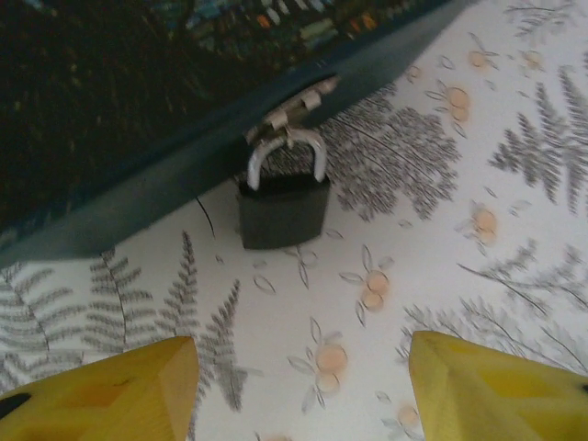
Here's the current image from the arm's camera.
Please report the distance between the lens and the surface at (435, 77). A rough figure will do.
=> 17 cm
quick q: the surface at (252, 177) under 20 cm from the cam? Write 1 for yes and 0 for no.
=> 1
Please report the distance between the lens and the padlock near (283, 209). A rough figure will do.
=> 12 cm
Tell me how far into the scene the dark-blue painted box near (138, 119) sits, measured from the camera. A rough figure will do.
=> 7 cm
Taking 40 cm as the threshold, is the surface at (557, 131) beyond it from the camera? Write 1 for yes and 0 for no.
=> 0
